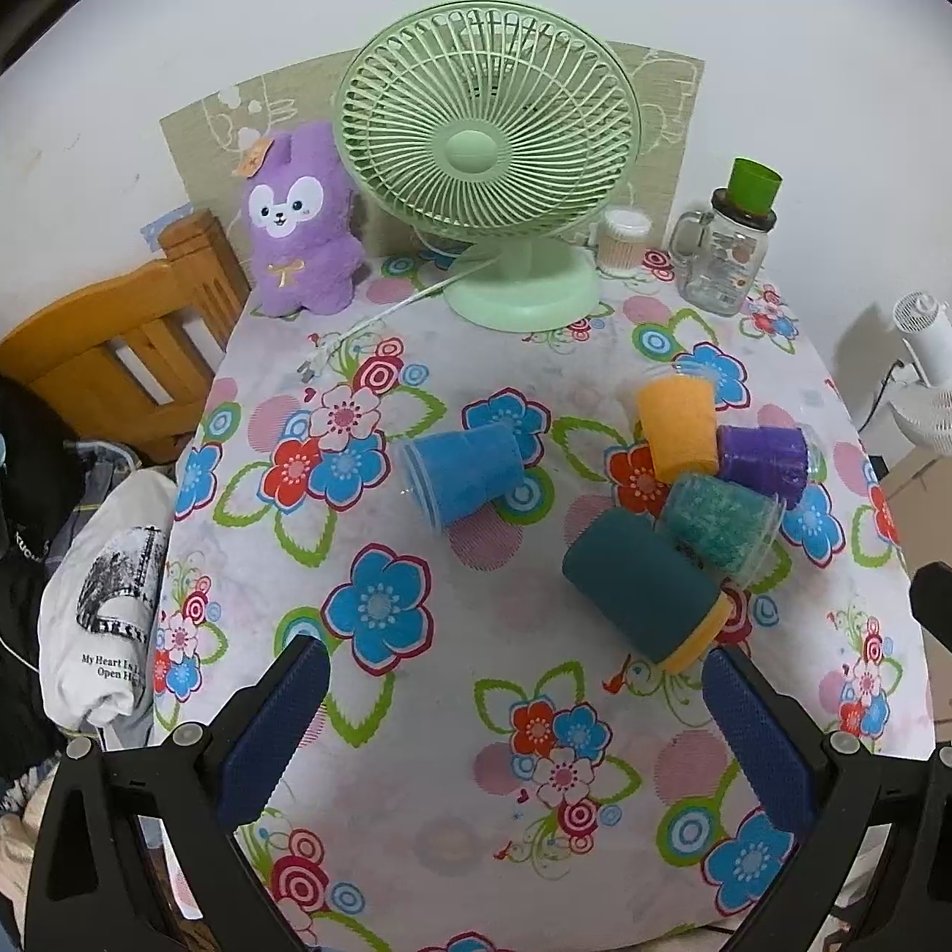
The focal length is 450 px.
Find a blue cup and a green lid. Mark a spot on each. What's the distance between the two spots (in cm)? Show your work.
Blue cup: at (464, 472), depth ≈ 29.5 cm
Green lid: at (755, 188), depth ≈ 30.5 cm
Difference in the image plane ≈ 39.2 cm
Depth difference = 30.5 − 29.5 = 1.0 cm
Distance = √(difference in the image plane² + depth difference²) = √(39.2² + 1.0²) = 39.2 cm
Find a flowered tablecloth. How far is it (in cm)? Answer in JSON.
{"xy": [435, 842], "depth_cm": 24.2}
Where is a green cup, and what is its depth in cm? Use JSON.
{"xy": [720, 520], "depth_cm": 28.2}
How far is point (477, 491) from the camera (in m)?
0.305
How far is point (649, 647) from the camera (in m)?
0.267
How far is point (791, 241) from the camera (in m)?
0.479
